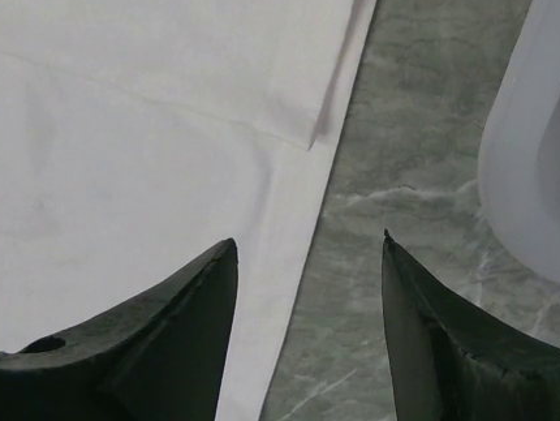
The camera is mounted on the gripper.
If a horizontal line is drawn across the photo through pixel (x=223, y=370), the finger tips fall above it.
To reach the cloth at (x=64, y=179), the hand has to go left.
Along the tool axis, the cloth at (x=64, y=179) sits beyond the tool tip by 0.090m.
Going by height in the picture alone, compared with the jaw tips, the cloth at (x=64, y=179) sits higher.
